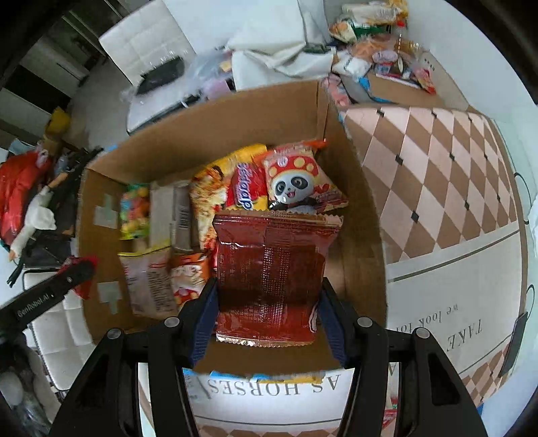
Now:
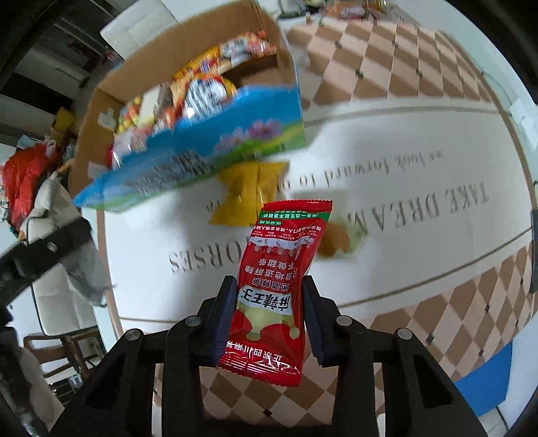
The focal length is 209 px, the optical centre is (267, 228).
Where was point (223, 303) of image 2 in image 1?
on the gripper
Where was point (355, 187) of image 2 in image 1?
hidden
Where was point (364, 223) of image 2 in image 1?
hidden
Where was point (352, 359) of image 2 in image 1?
on the gripper
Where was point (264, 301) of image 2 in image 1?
out of view
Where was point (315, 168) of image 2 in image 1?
hidden
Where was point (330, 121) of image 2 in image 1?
hidden
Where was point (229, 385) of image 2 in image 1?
out of view
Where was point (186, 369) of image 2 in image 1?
on the gripper
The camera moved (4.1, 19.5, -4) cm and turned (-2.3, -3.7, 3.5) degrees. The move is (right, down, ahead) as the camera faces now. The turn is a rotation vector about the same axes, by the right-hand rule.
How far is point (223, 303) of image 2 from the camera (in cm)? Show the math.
In image 1: it moves with the camera, so can't triangulate
Depth ~ 9.0 cm
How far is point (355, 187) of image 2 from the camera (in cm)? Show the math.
In image 1: hidden, so can't triangulate
Depth ~ 25.8 cm
